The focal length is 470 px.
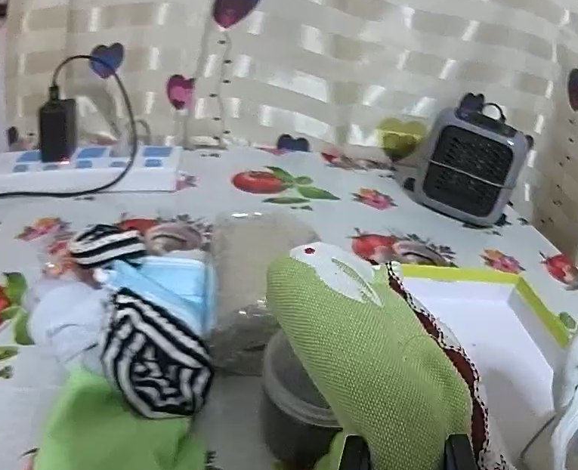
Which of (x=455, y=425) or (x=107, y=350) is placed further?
(x=107, y=350)

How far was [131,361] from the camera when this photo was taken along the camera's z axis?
0.253 m

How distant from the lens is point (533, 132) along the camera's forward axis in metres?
0.662

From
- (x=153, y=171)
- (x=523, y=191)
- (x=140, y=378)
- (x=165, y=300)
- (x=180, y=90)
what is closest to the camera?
(x=140, y=378)

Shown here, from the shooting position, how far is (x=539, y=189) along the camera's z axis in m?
0.694

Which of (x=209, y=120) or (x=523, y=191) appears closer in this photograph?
(x=209, y=120)

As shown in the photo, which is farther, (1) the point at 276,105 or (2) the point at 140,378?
(1) the point at 276,105

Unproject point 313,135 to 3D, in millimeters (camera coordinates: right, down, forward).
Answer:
(30, -141, 652)

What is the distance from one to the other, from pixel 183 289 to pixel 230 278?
57 millimetres

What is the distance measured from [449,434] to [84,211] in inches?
17.53

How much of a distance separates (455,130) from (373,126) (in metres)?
0.151

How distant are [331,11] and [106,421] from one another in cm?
50.3

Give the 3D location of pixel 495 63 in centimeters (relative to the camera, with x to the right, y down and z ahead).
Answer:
(27.7, -26.1, 59.5)

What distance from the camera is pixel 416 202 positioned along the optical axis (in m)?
0.588

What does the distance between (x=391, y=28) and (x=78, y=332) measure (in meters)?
0.515

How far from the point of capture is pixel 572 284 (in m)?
0.467

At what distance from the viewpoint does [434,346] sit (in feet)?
0.419

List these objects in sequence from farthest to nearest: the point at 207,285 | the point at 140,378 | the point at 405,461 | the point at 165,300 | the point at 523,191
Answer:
1. the point at 523,191
2. the point at 207,285
3. the point at 165,300
4. the point at 140,378
5. the point at 405,461

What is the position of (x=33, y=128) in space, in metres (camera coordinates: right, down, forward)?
(-0.380, -0.169, 0.600)

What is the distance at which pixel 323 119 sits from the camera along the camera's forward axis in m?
0.633

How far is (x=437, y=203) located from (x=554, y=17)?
0.349 metres

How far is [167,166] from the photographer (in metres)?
0.509

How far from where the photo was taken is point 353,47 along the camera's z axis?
0.574 m
